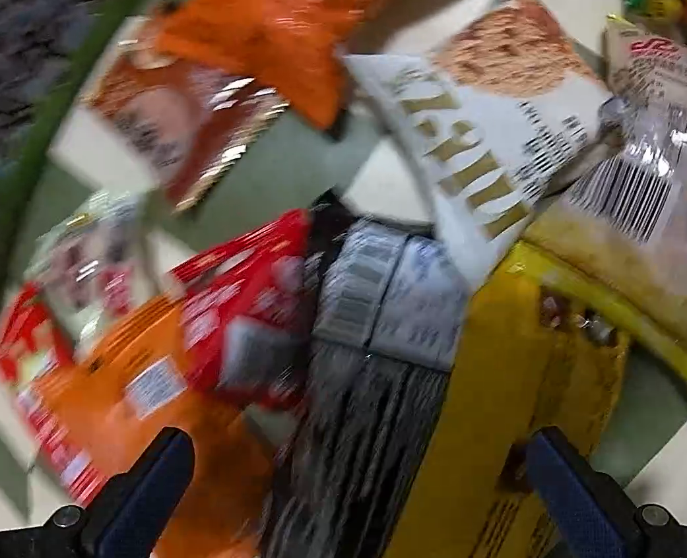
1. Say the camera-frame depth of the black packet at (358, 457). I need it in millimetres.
108
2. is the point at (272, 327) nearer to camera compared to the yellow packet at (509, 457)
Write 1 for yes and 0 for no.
0
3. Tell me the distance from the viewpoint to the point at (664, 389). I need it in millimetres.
96
